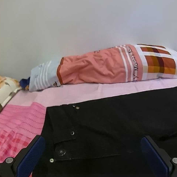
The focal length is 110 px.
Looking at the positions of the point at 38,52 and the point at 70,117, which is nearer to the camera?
the point at 70,117

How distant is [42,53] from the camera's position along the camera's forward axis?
567 millimetres

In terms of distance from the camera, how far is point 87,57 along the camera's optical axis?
1.572 feet

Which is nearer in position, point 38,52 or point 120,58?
point 120,58

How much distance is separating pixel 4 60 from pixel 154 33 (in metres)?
0.902

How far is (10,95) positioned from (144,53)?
61.3cm

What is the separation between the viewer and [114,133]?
222 mm

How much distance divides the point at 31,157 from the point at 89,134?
0.167 metres

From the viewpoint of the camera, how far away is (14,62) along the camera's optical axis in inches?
23.18

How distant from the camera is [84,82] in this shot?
1.570ft

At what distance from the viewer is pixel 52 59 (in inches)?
22.93

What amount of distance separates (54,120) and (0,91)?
0.321 metres

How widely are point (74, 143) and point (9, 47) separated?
676mm

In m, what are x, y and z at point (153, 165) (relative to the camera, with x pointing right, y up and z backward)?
(0.054, -0.062, -0.066)

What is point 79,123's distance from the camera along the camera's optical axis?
257mm

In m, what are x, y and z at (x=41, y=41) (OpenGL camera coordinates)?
(-0.250, 0.262, -0.535)

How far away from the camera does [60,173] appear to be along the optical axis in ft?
0.521

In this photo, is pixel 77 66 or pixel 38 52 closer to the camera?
pixel 77 66

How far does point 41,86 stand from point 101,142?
35.8cm

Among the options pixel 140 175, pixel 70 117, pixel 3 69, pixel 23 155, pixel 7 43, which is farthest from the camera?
pixel 3 69

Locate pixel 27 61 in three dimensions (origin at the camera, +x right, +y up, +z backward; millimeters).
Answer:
(-357, 167, -588)

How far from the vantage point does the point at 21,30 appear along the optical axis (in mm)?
495

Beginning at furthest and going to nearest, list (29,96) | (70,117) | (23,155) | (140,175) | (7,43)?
(7,43) > (29,96) > (70,117) > (140,175) > (23,155)
